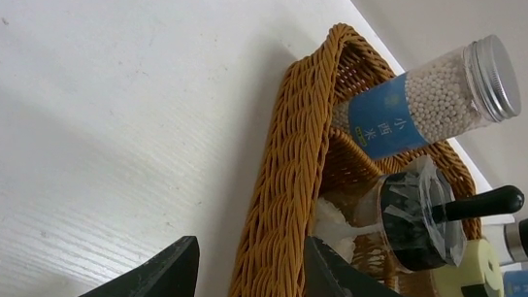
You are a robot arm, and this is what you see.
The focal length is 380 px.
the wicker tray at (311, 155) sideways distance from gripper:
36 mm to the right
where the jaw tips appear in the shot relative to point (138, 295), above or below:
above
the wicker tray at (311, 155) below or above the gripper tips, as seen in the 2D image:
above
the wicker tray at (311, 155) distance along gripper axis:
92 mm
